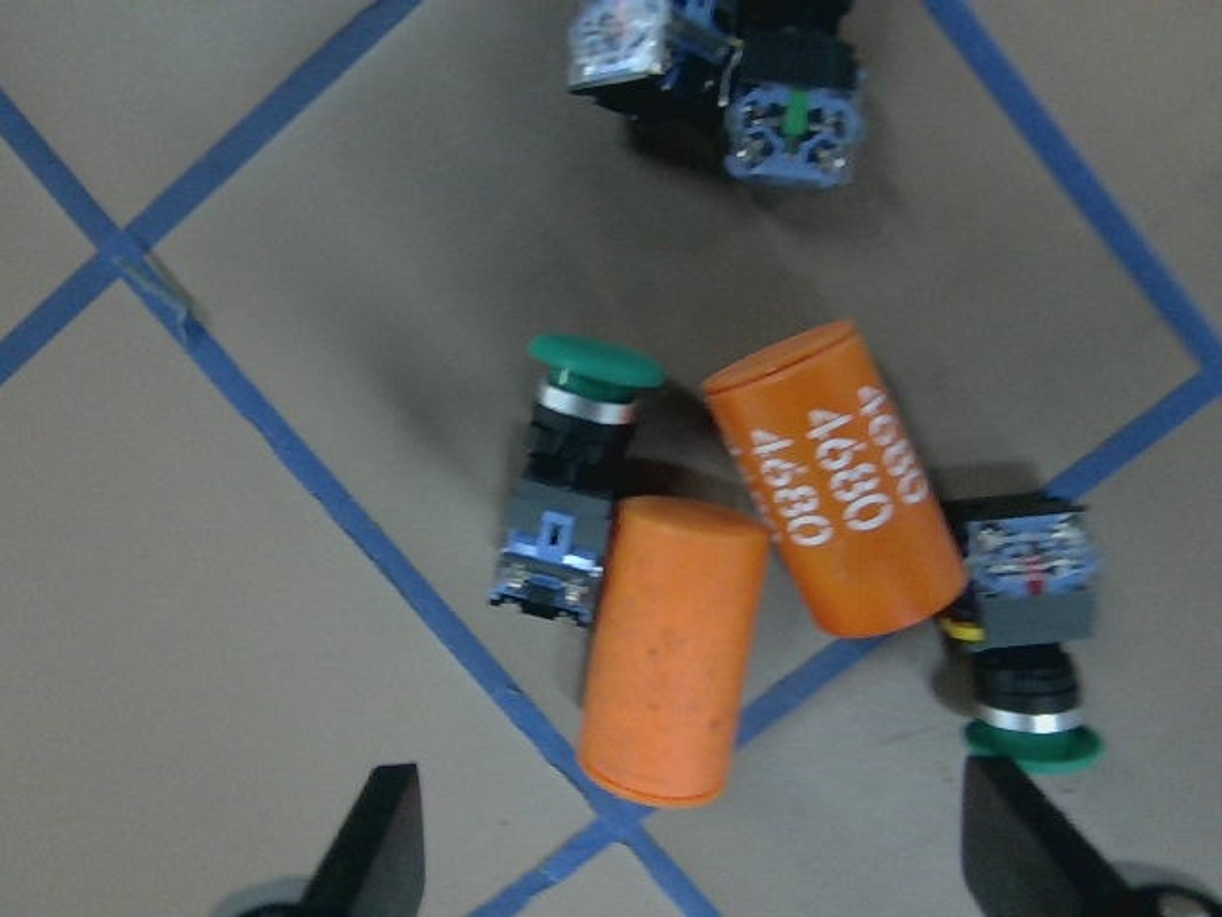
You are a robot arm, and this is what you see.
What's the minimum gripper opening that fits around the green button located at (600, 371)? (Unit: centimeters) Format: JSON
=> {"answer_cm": 1.5}
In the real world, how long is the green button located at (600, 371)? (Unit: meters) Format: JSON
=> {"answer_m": 0.036}
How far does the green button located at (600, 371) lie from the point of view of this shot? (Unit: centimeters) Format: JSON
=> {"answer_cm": 23.2}
